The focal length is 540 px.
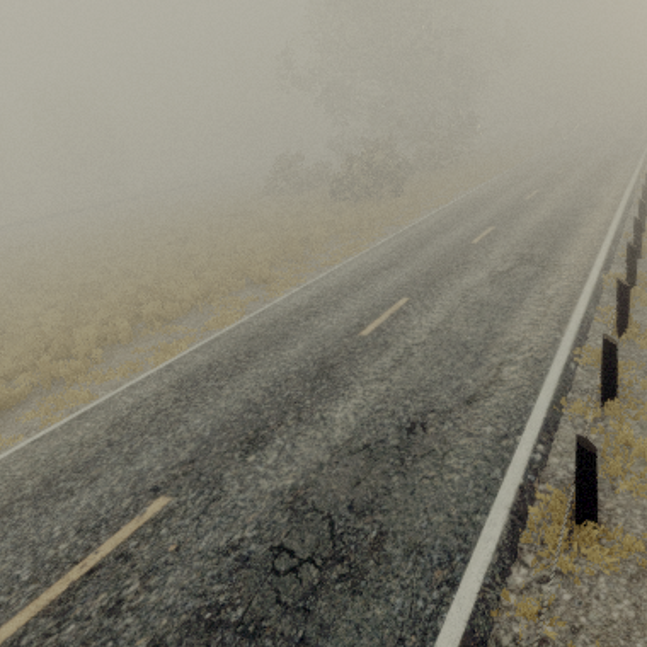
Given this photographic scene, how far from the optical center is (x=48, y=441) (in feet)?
28.5

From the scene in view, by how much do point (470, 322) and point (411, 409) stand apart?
3.39m

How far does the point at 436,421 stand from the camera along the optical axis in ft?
24.3

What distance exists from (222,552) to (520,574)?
291cm

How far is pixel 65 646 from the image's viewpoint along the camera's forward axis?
484cm

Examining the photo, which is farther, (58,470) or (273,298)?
(273,298)

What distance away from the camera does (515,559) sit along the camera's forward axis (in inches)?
205

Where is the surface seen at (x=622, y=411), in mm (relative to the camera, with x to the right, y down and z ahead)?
(3968, 1156, 7141)

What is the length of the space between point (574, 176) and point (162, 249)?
1981 cm

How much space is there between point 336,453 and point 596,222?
13979 millimetres

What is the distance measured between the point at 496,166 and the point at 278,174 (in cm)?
1493

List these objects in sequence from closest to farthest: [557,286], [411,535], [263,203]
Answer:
[411,535], [557,286], [263,203]

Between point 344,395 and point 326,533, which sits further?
point 344,395

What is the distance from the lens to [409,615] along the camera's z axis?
4.67m

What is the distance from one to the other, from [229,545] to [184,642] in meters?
1.10

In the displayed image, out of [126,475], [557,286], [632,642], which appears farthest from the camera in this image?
[557,286]

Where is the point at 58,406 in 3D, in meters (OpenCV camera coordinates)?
(-4.82, 1.50, 10.11)

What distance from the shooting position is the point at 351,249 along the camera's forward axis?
19.0 metres

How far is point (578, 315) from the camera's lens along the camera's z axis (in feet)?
33.6

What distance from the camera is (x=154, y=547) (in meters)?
5.84

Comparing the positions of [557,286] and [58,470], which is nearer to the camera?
[58,470]

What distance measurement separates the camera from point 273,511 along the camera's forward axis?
6.10 m
